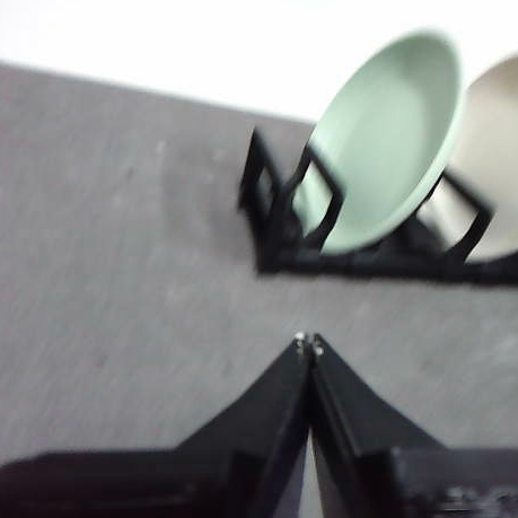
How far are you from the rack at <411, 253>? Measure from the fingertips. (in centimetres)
~38.6 cm
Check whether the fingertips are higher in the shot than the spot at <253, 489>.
yes
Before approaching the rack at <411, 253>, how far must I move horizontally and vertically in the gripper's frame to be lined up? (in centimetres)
right: 10.1 cm; down: 11.0 cm
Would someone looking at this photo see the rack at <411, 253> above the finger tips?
yes
